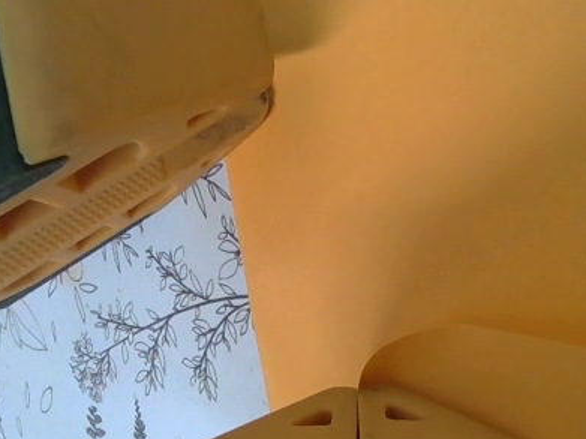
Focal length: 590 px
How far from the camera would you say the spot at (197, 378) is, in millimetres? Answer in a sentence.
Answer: The camera sees the spot at (197, 378) at a depth of 128 millimetres.
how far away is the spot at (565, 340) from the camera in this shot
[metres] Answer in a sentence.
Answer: Looking through the camera, the spot at (565, 340) is about 0.071 metres away.
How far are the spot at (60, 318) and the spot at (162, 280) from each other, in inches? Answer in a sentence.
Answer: A straight line from the spot at (60, 318) to the spot at (162, 280) would be 2.1 inches long.
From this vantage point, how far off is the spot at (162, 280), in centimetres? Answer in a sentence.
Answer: The spot at (162, 280) appears at a camera distance of 13.2 centimetres.
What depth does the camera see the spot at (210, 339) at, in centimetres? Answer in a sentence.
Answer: In camera coordinates, the spot at (210, 339) has a depth of 12.3 centimetres.
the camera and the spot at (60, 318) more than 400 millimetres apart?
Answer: no
